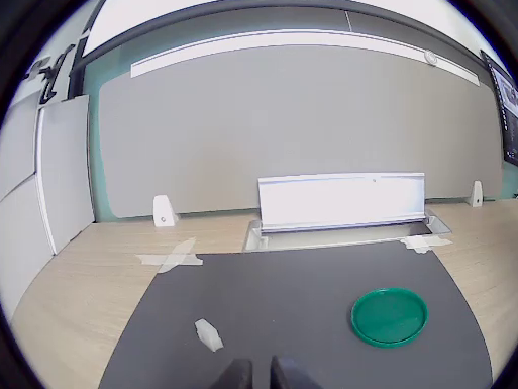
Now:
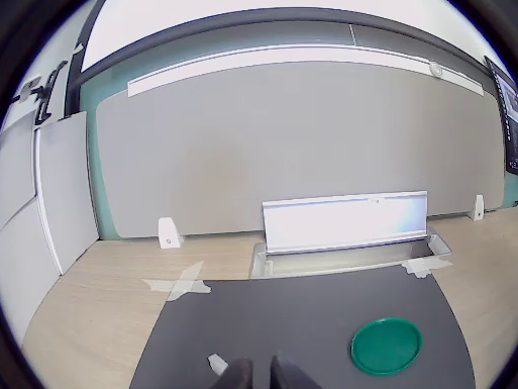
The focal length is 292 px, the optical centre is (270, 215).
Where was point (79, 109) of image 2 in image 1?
[82, 91]
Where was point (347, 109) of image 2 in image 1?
[343, 89]
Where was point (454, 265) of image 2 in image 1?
[455, 243]
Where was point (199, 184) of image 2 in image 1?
[196, 161]
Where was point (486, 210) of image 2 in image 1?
[484, 198]
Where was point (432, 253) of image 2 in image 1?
[431, 232]
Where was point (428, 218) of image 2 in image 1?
[426, 201]
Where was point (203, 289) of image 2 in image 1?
[195, 261]
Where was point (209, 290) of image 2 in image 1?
[201, 262]
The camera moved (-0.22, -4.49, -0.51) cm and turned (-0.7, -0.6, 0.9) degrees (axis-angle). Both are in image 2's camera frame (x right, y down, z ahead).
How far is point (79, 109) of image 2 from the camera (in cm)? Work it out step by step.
Same point in image 1: (82, 91)
Lens distortion: too large to triangulate
Depth by eye ≈ 47.9 cm
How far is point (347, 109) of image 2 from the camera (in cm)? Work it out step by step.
Same point in image 1: (343, 89)
Lens distortion: too large to triangulate
Depth by eye ≈ 42.6 cm
